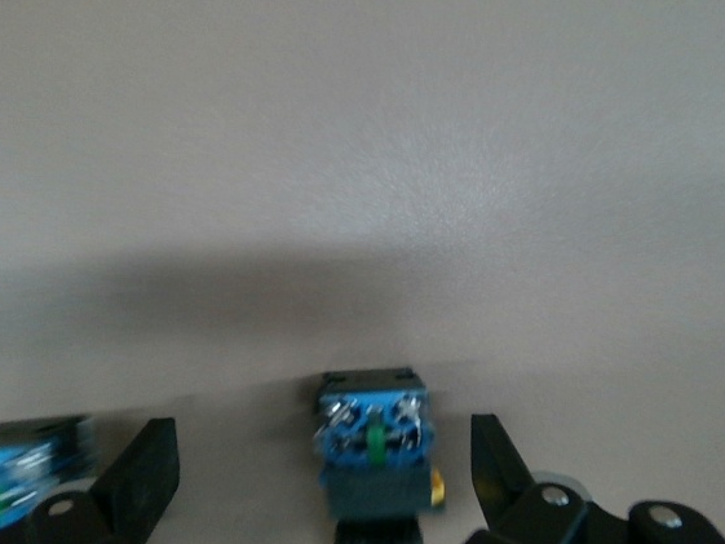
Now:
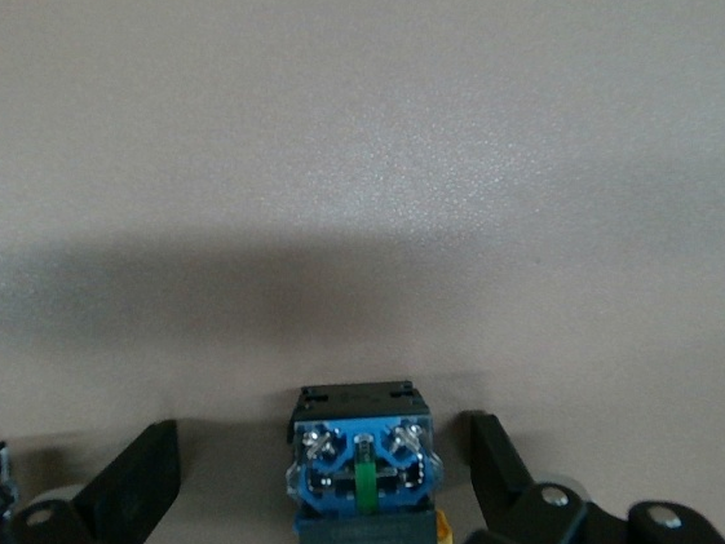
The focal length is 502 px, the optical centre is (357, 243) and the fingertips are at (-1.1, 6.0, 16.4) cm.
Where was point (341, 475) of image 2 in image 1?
[357, 438]
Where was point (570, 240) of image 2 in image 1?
[541, 254]
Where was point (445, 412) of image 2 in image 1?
[439, 390]
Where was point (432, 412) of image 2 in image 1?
[428, 390]
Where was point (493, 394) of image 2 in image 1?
[478, 377]
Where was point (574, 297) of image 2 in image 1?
[545, 300]
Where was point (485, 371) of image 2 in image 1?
[473, 360]
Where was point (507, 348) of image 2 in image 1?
[490, 341]
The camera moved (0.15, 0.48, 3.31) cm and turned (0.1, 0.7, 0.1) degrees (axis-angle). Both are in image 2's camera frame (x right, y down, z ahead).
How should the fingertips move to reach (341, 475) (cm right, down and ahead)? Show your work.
Match in image 1: (357, 438)
Lens distortion: small
With the camera's turn undone = (357, 438) rotated by (-0.1, -0.7, -0.1) degrees = (351, 439)
Disparity in y = 439 - 475 = -36 px
Pixels from centre = 439 - 243 = 196 px
Depth = (focal length × move down - pixels from centre × move ahead) / disparity = (502 × 0.48 - 196 × 3.31) / (-36) = (240.96 - 648.76) / (-36) = -407.8 / (-36) = 11.3 cm
Right of the camera = (x - centre x) × depth / focal length = (341 - 357) × 11.3 / 502 = -0.4 cm
Down from the camera = (y - centre y) × depth / focal length = (475 - 243) × 11.3 / 502 = 5.2 cm
Offset = (right, down, depth) - fingertips = (-0.4, 5.2, 11.3) - (-1.1, 6.0, 16.4) = (0.7, -0.8, -5.1) cm
Between the fingers? maybe
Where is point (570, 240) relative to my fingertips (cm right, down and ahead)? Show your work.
Match in image 1: (541, 254)
Lens distortion: small
With the camera's turn undone = (541, 254) rotated by (-0.1, -0.7, -0.1) degrees = (534, 255)
Disparity in x = 534 - 570 = -36 px
Pixels from centre = 534 - 357 = 177 px
Depth = (focal length × move right - pixels from centre × move ahead) / disparity = (502 × 0.15 - 177 × 3.31) / (-36) = (75.3 - 585.87) / (-36) = -510.57 / (-36) = 14.2 cm
Right of the camera = (x - centre x) × depth / focal length = (570 - 357) × 14.2 / 502 = 6.0 cm
Down from the camera = (y - centre y) × depth / focal length = (240 - 243) × 14.2 / 502 = -0.1 cm
Offset = (right, down, depth) - fingertips = (6.0, -0.1, 14.2) - (-1.1, 6.0, 16.4) = (7.1, -6.1, -2.2) cm
Between the fingers? no
